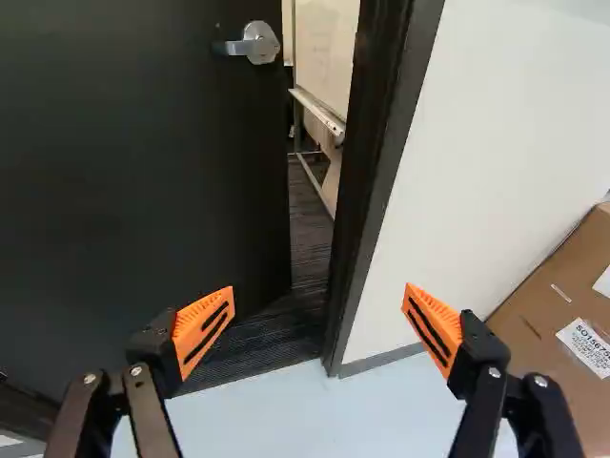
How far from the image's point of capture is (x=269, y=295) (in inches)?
44.04

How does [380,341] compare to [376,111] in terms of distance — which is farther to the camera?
[380,341]

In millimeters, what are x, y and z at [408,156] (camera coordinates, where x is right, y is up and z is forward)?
(146, 127, 346)

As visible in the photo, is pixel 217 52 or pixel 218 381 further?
pixel 218 381

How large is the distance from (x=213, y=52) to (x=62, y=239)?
0.533 metres

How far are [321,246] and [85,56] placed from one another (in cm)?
124.5

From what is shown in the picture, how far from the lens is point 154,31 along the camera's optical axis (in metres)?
0.418

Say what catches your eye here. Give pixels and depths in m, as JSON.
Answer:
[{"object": "silver lever handle", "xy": [251, 45], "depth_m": 0.471}, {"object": "black door", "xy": [143, 181], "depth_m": 0.540}, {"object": "whiteboard", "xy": [328, 56], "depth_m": 1.216}, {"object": "white wall", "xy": [476, 143], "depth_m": 0.364}]

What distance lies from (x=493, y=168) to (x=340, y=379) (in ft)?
2.883

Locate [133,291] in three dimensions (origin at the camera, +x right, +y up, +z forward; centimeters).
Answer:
(-52.6, -15.3, 66.7)

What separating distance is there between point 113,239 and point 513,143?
0.878 meters

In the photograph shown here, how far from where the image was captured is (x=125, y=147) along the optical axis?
1.590ft

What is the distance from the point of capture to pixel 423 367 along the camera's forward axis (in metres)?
0.952

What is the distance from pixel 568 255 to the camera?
671mm

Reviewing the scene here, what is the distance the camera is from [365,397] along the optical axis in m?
0.866

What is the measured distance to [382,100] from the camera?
0.287 m

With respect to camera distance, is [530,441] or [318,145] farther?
[318,145]

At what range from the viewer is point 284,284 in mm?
1158
